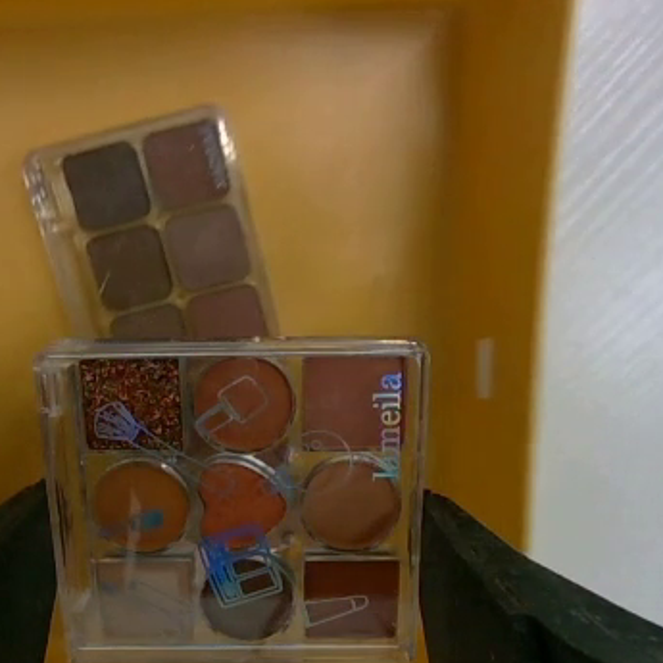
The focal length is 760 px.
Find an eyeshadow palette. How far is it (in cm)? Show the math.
Pixel: (235, 481)
Edges: (50, 500), (419, 500)
Span in the image = 419 - 50 = 369 px
Actual span ≈ 6.6 cm
Depth = focal length · actual span / span in the image = 760 · 6.6 / 369 = 13.6 cm
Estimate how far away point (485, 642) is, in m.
0.105
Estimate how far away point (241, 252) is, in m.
0.198
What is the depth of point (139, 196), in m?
0.195
